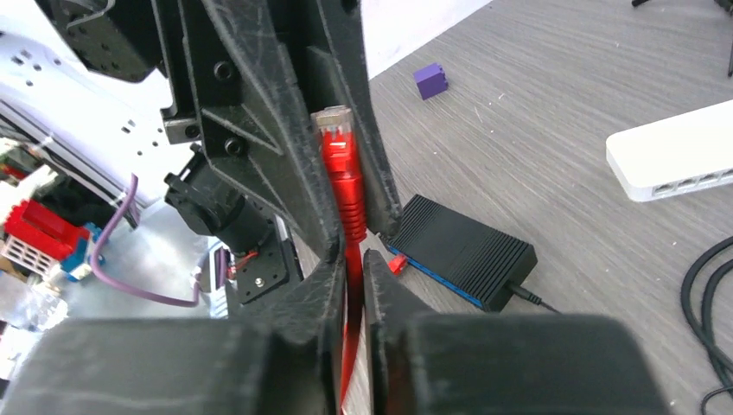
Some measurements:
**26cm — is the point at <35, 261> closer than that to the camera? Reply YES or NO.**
NO

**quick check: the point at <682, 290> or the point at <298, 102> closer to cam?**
point at <298, 102>

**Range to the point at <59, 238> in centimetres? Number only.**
64.3

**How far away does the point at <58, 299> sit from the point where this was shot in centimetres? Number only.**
65.1

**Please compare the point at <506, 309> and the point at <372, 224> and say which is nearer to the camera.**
point at <372, 224>

